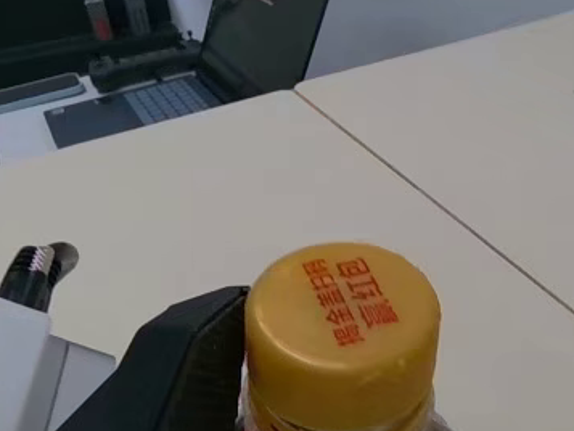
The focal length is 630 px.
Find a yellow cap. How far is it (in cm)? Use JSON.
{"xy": [343, 317], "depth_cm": 8.6}
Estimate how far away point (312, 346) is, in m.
0.083
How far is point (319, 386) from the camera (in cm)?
8.4
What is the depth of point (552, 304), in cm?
35.2
